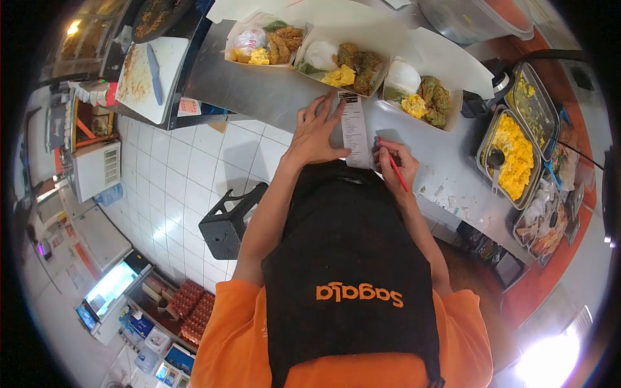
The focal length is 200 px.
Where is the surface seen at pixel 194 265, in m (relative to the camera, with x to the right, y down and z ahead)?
(-1.479, 0.851, 1.949)

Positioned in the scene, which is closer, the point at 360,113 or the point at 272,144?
the point at 360,113

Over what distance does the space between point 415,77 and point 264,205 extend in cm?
42.4

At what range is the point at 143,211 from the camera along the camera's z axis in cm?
176.7

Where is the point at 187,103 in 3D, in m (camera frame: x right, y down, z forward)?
(-0.613, -0.438, 0.721)

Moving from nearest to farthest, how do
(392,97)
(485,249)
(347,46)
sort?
(347,46) < (392,97) < (485,249)

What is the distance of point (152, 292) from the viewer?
6.028ft

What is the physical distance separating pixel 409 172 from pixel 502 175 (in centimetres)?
32.5

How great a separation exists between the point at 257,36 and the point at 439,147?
0.52m

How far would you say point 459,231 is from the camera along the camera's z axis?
1.30 metres

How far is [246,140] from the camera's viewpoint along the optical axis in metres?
1.33

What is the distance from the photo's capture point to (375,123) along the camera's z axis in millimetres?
437

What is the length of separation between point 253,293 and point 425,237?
354 millimetres

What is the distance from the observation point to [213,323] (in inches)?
8.22

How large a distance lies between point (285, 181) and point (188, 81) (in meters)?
0.46

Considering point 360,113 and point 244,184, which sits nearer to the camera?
point 360,113

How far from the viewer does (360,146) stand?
455 mm

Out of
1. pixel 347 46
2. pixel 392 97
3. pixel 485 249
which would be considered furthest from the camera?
pixel 485 249

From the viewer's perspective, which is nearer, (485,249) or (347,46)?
(347,46)

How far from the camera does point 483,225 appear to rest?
474 mm

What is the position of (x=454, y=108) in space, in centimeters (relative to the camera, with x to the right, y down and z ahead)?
(34.4, -21.8, 37.2)

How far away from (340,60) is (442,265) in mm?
490

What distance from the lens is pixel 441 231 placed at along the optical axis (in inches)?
54.64
